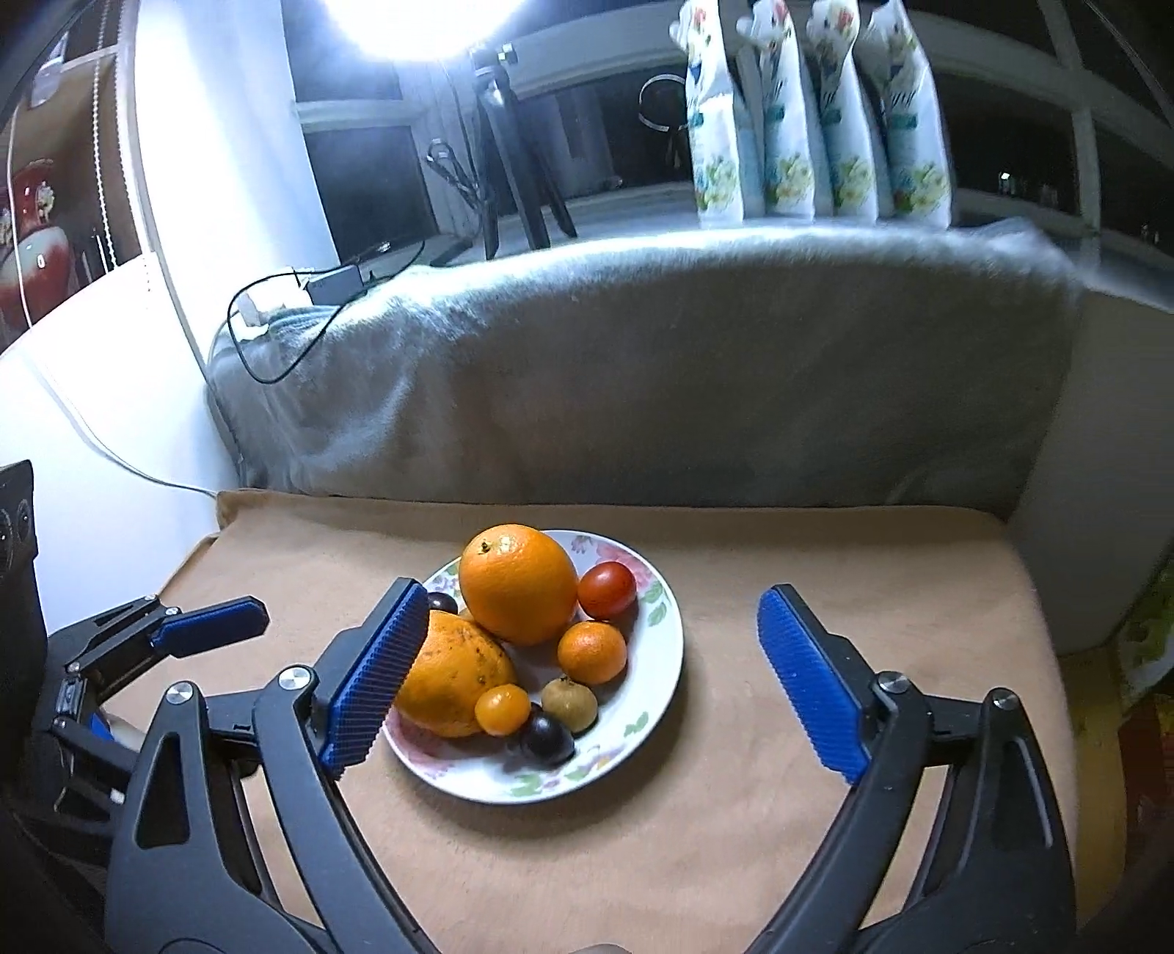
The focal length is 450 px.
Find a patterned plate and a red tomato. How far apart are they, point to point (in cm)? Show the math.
Patterned plate: at (486, 770), depth ≈ 18.1 cm
Red tomato: at (609, 584), depth ≈ 23.8 cm
Difference in the image plane ≈ 10.5 cm
Depth difference = 23.8 - 18.1 = 5.7 cm
Total distance = sqrt(difference in the image plane^2 + depth difference^2) = sqrt(10.5^2 + 5.7^2) = 11.9 cm
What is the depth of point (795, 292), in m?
0.205
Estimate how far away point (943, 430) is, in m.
0.213
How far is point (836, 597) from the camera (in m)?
0.229
